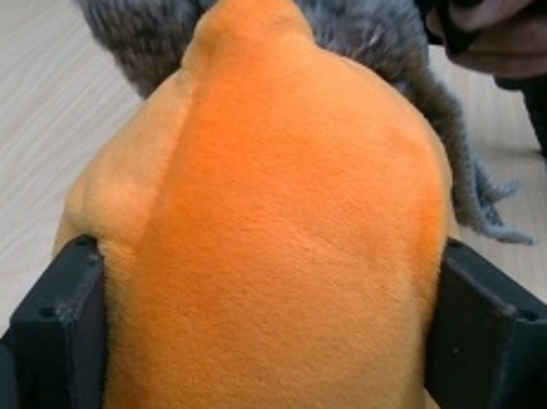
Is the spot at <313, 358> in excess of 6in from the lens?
nope
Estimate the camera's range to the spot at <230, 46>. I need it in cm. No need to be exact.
9cm
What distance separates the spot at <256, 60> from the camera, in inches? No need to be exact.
4in
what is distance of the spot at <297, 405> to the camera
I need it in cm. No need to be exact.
8cm
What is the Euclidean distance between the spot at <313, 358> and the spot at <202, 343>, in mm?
17mm
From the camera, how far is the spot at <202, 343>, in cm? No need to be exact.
8cm
